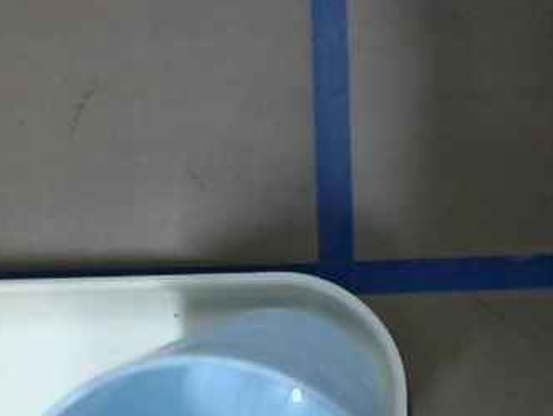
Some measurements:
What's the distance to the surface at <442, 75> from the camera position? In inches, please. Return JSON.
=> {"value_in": 8.3}
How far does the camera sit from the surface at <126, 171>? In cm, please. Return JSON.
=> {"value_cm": 22.4}
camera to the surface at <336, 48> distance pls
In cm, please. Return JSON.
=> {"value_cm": 21.3}
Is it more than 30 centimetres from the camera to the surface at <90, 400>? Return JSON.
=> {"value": false}
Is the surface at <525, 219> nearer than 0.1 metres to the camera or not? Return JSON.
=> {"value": false}
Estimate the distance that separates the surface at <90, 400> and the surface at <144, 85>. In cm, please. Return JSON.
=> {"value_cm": 9.3}
